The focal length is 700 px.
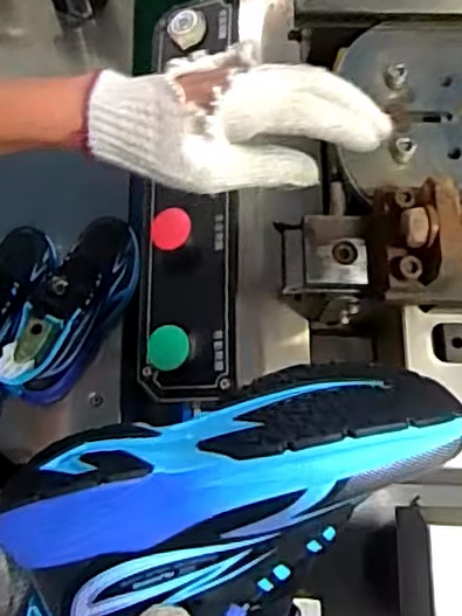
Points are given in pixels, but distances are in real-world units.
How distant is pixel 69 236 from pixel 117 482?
2.103 feet

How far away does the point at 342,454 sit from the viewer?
1.007ft

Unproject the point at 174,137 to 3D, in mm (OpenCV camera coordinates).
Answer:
(-33, -101, 405)

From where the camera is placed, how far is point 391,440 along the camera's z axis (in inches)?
12.26

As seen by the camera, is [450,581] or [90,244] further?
[90,244]

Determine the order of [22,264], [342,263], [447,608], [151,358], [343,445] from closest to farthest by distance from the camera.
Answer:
[343,445] < [447,608] < [342,263] < [151,358] < [22,264]

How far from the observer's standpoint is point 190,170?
1.354 ft

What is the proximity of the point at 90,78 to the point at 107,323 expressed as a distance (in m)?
0.423

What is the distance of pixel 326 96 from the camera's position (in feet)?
1.336

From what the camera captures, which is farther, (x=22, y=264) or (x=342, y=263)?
(x=22, y=264)

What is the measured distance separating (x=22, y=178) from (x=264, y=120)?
2.006 feet

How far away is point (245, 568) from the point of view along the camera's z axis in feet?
1.128

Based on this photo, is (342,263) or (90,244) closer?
(342,263)

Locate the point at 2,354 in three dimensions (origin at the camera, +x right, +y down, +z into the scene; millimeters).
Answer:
(-244, 50, 740)

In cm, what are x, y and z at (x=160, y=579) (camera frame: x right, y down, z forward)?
(-3.4, 12.7, 33.9)

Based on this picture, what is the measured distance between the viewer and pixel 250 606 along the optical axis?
35.0cm

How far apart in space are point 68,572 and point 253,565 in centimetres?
8.8

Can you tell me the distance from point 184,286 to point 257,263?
2.73 inches

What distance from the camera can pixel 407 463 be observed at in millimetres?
324

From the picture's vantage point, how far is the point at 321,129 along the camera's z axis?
400 mm

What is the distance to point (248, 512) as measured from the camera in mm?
323

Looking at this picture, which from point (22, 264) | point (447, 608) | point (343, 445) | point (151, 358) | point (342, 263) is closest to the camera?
point (343, 445)

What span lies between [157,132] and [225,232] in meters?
0.233
